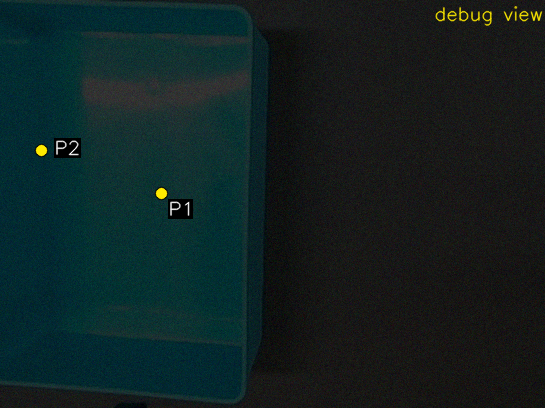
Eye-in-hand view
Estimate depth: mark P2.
Close to 605 millimeters.
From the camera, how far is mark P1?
Maybe 590 millimeters.
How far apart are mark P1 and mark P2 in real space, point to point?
They're about 123 millimeters apart.
